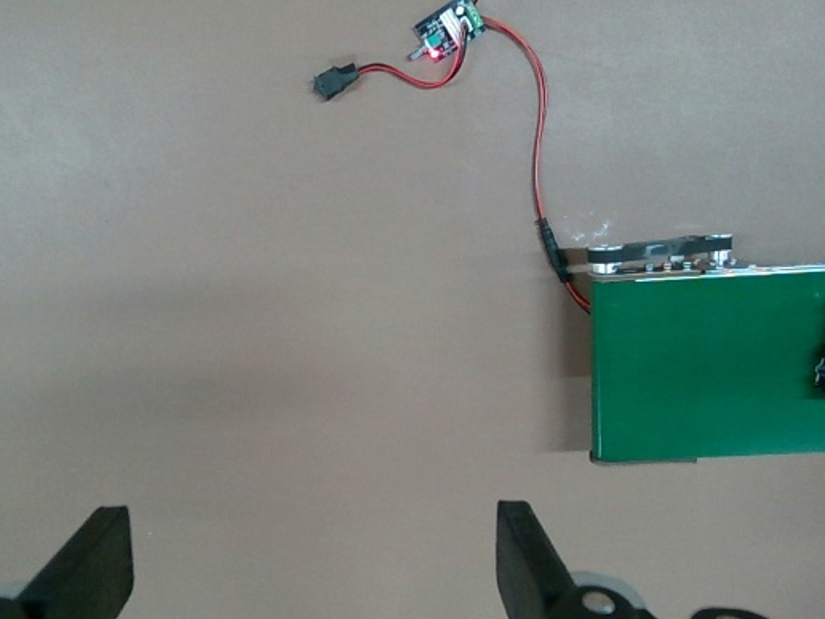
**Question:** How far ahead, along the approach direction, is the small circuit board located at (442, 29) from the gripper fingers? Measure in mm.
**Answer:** 371 millimetres ahead.

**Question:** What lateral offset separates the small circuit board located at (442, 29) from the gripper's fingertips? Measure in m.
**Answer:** Just about 0.080 metres right.

